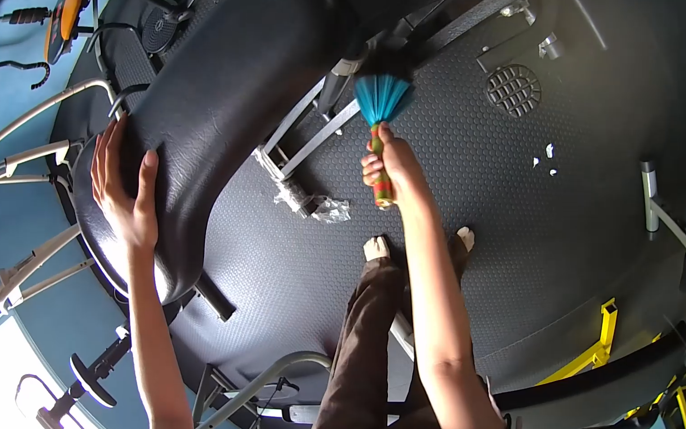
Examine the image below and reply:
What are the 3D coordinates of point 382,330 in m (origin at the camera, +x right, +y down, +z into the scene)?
(0.096, 0.285, 0.634)

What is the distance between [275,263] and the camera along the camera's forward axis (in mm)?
1078

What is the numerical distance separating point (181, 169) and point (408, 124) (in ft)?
2.422

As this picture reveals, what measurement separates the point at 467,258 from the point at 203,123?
35.94 inches

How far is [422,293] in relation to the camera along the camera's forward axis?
0.298 meters

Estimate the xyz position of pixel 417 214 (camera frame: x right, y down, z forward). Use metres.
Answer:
(0.081, -0.001, 0.296)

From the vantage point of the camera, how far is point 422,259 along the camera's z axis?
297mm

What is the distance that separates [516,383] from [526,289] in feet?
2.519

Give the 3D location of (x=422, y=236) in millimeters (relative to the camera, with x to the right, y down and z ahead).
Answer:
(87, 24, 293)

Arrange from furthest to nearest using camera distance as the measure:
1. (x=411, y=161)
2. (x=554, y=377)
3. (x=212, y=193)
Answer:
(x=554, y=377) → (x=411, y=161) → (x=212, y=193)

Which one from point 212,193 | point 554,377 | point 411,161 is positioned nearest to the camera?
point 212,193

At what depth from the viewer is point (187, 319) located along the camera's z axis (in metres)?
1.385

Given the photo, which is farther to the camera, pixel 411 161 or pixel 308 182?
pixel 308 182

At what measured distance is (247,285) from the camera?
116.0 cm

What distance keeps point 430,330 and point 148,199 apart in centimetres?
31.8

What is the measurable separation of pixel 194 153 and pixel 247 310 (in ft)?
3.940

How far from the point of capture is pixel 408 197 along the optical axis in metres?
0.300

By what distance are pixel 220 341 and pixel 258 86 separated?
5.303ft

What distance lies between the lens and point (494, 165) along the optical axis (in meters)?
0.789

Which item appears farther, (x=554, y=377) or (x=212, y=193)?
(x=554, y=377)

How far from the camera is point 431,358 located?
27.8 centimetres

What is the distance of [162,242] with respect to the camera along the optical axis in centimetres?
24.2
